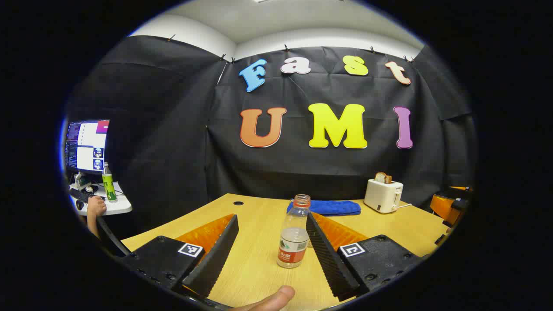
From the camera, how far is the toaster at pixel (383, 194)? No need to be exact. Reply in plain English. The camera is separated from the toaster at pixel (383, 194) by 46 cm.
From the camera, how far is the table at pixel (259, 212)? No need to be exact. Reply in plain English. The camera is separated from the table at pixel (259, 212) by 54 cm.
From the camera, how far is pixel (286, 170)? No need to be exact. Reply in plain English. The camera is separated from pixel (286, 170) by 74 cm.
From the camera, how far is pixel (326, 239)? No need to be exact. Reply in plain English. The camera is separated from pixel (326, 239) by 9 cm.
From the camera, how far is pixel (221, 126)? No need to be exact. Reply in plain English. The camera is separated from pixel (221, 126) by 80 cm.
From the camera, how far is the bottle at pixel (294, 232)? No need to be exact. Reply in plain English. The camera is separated from the bottle at pixel (294, 232) by 20 cm.
